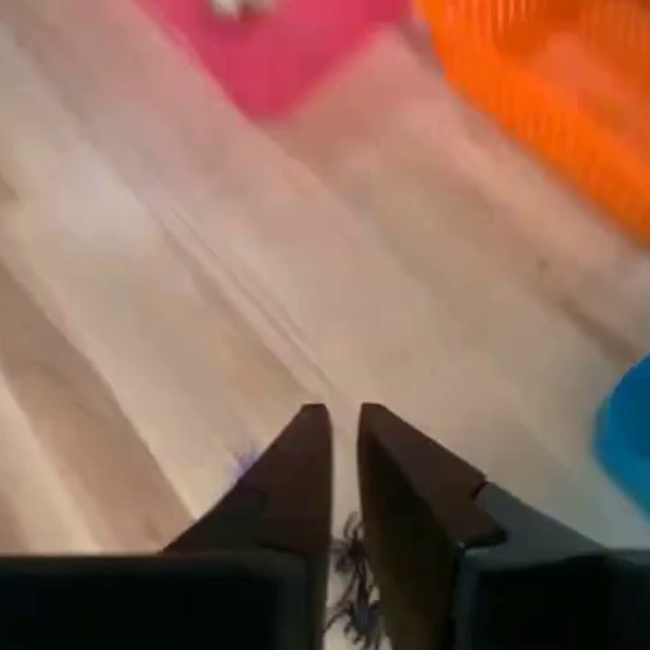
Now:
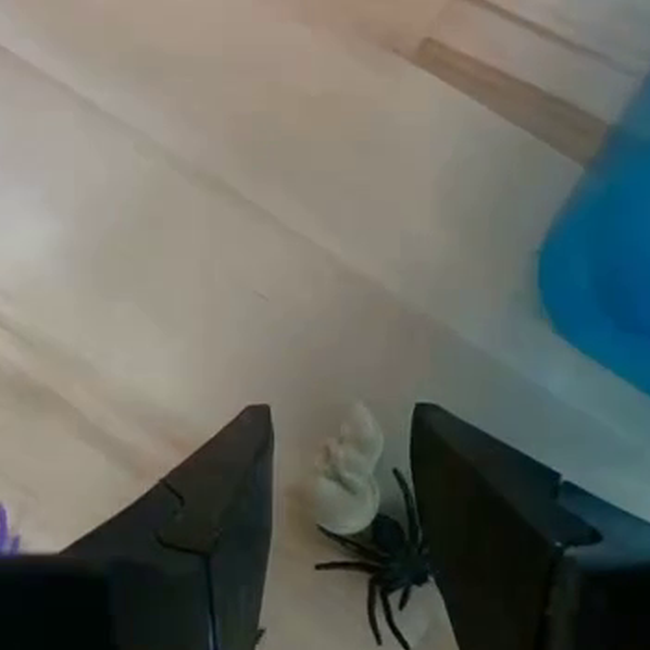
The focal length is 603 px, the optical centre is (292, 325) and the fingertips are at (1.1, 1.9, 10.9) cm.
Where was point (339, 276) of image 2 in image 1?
[495, 405]
